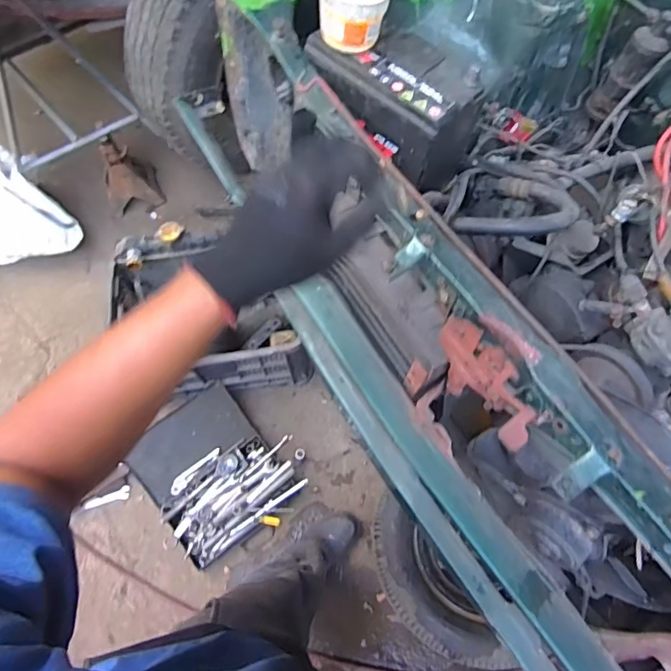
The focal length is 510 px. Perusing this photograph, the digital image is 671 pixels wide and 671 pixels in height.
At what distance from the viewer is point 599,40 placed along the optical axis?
3.345 ft

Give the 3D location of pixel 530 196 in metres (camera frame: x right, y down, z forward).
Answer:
(0.300, -0.214, 0.788)

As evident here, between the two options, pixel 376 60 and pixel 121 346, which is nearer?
pixel 121 346

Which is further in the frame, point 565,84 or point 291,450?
point 291,450

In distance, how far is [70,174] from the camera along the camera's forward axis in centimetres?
182.0

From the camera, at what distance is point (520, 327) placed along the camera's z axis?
21.38 inches

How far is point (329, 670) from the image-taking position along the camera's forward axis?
129.9 cm

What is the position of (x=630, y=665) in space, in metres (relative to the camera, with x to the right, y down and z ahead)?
(0.392, 0.438, 0.682)

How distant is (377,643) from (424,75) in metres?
1.318

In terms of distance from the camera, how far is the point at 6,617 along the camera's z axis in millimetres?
202

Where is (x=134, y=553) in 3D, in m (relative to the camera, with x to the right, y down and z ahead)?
(-0.565, 0.615, 1.446)

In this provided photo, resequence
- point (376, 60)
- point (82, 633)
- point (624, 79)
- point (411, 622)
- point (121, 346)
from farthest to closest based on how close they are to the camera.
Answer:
1. point (82, 633)
2. point (411, 622)
3. point (624, 79)
4. point (376, 60)
5. point (121, 346)

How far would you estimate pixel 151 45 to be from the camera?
4.709ft

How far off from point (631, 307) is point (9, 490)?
69.6cm

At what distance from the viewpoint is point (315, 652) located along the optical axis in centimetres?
132.4

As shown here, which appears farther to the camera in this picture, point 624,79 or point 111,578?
point 111,578

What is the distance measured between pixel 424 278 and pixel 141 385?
370 millimetres

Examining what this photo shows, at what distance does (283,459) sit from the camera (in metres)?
1.515

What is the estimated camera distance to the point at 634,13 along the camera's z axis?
952 millimetres

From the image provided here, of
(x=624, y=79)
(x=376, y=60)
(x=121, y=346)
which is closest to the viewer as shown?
(x=121, y=346)

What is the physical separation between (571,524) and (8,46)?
201.0cm

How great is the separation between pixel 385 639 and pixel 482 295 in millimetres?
1138

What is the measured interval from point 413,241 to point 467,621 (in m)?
1.010
